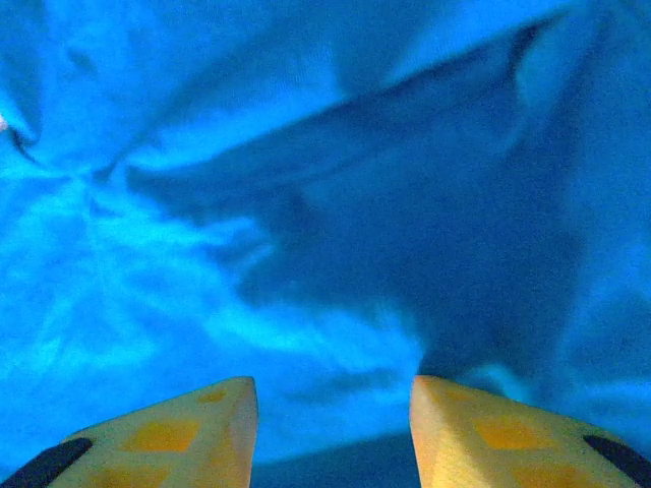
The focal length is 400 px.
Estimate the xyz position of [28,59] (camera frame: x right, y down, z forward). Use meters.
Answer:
(-0.106, -0.067, 0.141)

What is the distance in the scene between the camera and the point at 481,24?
0.085 metres

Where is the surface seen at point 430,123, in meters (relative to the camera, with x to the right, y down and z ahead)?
(0.025, -0.030, 0.095)

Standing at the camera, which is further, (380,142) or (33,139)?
(33,139)

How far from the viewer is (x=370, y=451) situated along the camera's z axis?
116mm

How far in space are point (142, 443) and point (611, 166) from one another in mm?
104

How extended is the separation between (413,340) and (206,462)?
2.38 inches

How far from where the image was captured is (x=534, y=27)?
0.269ft

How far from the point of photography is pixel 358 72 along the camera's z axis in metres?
0.098

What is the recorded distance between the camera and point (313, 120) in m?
0.106

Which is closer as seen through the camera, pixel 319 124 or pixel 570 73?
pixel 570 73

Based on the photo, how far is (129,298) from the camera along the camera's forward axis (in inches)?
5.75

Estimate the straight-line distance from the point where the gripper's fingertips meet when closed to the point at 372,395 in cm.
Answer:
2.4

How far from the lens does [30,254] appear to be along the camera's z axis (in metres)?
0.165

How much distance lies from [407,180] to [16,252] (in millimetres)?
168

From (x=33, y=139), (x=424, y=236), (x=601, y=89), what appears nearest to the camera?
(x=601, y=89)

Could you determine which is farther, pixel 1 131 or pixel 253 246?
pixel 1 131

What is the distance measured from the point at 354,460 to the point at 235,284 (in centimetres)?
6.4

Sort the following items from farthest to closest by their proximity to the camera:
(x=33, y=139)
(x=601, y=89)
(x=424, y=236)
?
(x=33, y=139) > (x=424, y=236) > (x=601, y=89)

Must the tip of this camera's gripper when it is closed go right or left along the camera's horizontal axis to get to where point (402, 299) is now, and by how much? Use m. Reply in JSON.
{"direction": "right", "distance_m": 0.018}

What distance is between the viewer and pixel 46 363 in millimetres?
173

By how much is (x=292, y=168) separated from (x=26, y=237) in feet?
0.419

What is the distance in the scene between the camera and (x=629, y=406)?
0.088m

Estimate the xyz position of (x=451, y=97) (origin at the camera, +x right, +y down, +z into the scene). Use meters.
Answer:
(0.029, -0.035, 0.092)

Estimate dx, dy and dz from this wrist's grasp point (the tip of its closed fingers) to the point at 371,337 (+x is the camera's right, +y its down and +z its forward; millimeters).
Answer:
(11, -10, 16)

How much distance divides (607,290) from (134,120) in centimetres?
14.1

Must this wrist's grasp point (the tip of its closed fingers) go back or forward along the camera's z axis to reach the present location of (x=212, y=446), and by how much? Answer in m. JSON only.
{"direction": "back", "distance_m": 0.031}
